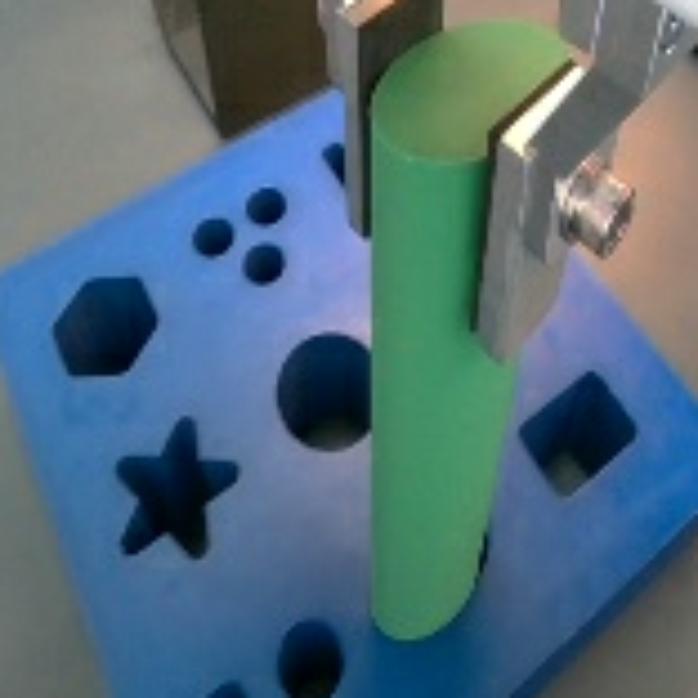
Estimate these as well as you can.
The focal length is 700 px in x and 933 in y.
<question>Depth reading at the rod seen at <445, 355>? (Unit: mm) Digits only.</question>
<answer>154</answer>
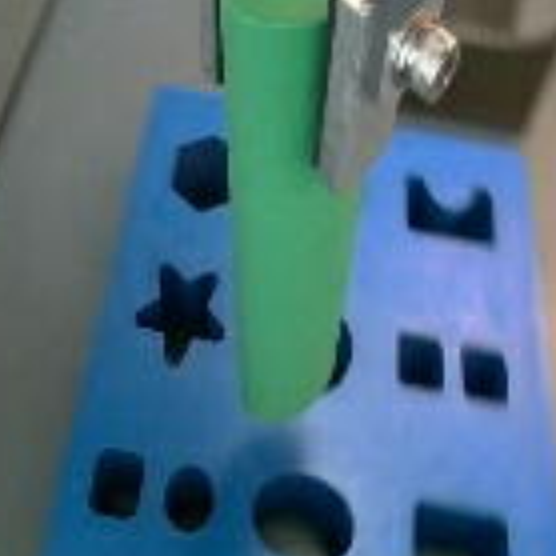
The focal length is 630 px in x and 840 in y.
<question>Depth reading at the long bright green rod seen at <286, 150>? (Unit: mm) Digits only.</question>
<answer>146</answer>
